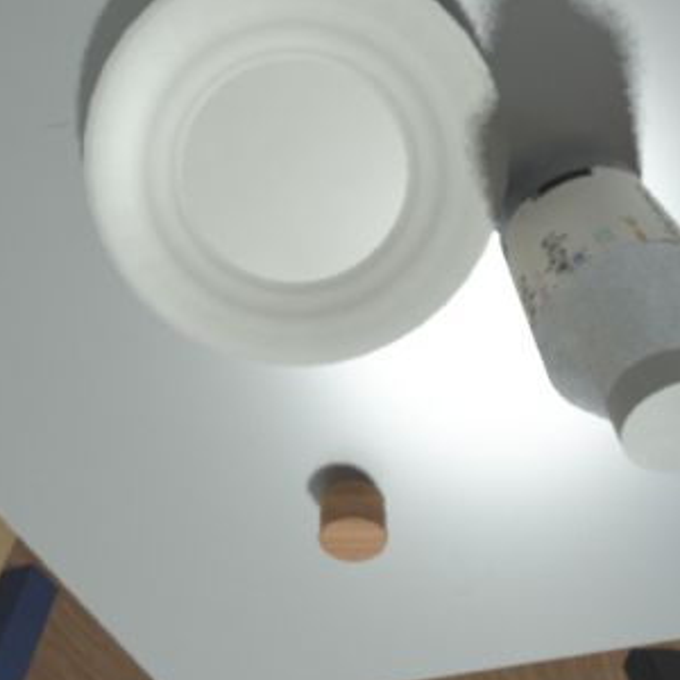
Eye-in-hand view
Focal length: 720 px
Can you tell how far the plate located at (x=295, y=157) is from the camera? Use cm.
26.6cm or so.
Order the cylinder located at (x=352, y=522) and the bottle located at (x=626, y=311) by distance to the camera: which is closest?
I'd say the bottle.
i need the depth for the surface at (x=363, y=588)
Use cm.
It's about 40.5cm away.
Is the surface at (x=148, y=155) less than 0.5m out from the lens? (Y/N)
Y
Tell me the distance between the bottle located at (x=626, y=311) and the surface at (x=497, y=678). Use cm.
Roughly 189.7cm.
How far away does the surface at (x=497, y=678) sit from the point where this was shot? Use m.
The surface at (x=497, y=678) sits about 1.842m away.
